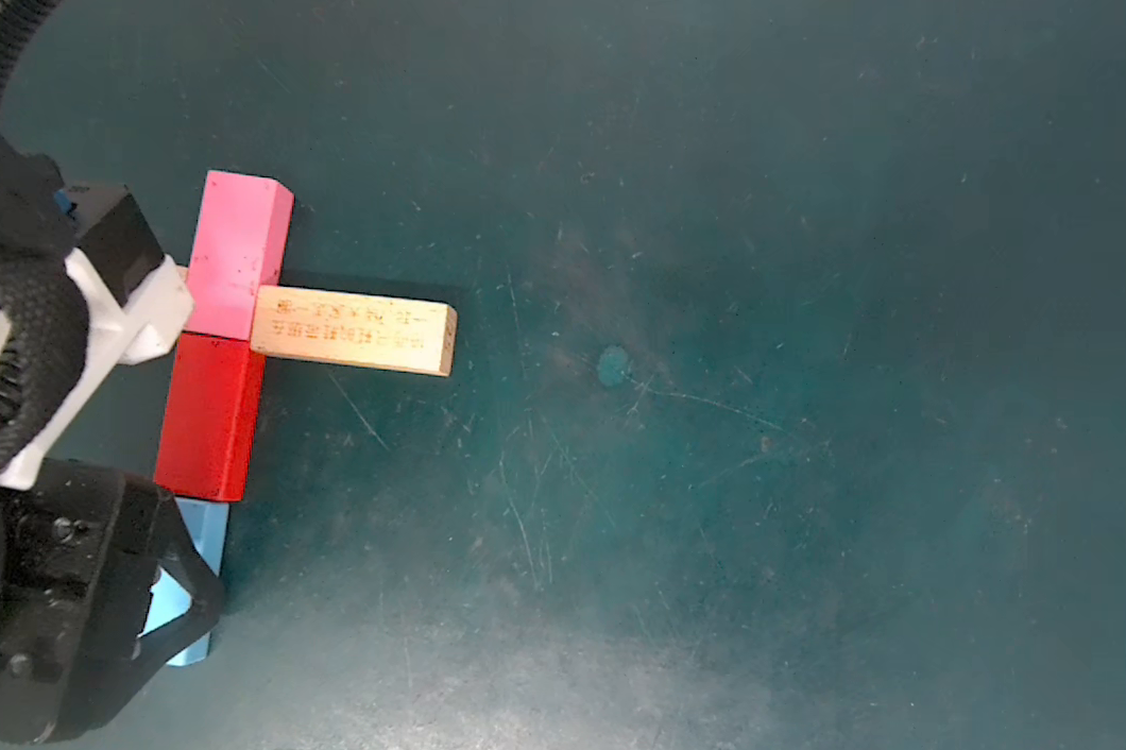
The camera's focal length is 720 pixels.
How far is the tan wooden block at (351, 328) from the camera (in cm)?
29.0
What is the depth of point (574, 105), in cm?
29.8
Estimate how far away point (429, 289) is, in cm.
29.4
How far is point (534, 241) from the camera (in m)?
0.29
